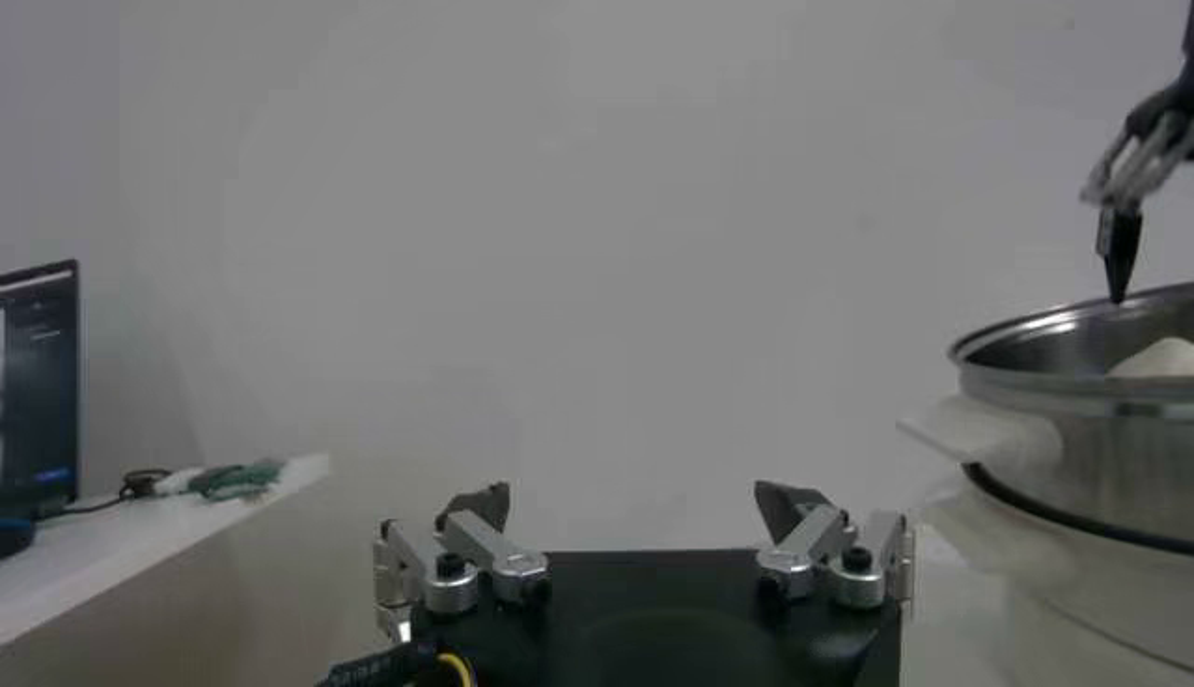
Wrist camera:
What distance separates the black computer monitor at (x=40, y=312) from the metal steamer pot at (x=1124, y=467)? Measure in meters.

0.932

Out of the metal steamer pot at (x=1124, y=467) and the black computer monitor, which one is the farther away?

black computer monitor

